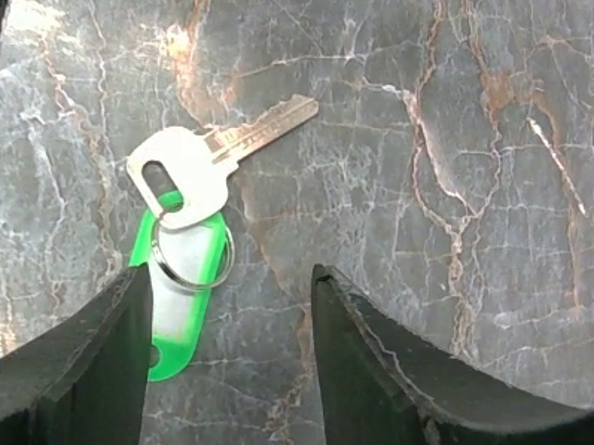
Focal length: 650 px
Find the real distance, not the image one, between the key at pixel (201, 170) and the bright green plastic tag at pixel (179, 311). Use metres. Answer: Best guess: 0.036m.
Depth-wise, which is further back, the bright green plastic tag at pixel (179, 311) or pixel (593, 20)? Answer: It's pixel (593, 20).
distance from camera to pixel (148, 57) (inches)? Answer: 6.3in from the camera.
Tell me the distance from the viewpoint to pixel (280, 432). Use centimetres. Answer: 17.3cm.
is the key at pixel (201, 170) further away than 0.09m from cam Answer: yep
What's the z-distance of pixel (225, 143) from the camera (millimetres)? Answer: That's 166mm.
